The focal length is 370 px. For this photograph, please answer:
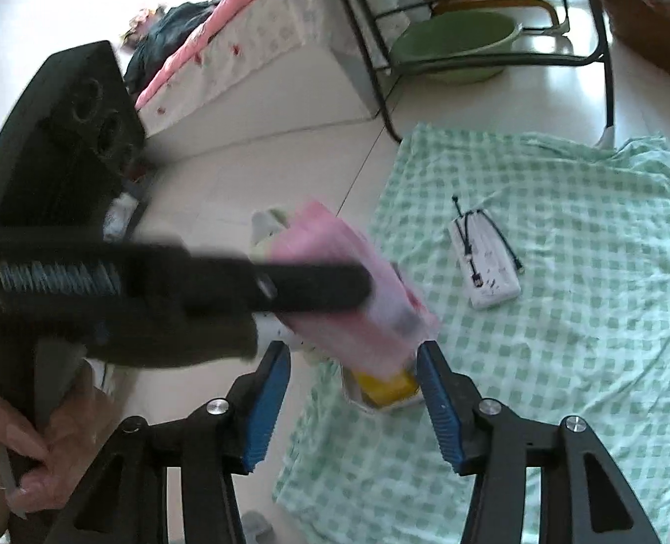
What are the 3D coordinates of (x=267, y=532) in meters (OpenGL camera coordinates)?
(-0.135, -0.480, -0.466)

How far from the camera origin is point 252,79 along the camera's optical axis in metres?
0.753

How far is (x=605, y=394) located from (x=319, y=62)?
80.0 centimetres

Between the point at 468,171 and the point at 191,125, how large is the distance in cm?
104.3

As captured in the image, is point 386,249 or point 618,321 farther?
point 386,249

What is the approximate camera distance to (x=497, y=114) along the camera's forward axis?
52.2cm

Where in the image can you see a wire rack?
(458, 1)

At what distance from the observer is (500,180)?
0.470 metres

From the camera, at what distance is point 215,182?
1091 mm

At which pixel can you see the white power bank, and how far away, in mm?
(487, 263), 431 mm

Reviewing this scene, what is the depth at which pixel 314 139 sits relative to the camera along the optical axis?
2.703 ft

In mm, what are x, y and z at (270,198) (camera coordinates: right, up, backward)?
(-166, 189, -835)

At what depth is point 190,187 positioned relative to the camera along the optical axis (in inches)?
48.78

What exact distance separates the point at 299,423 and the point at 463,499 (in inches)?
12.05

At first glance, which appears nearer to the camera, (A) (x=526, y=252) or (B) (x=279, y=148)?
(A) (x=526, y=252)

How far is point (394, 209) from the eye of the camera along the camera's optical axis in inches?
22.84

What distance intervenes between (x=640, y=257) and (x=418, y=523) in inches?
19.06

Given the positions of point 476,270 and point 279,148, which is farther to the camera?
point 279,148

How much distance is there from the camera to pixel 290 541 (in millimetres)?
438
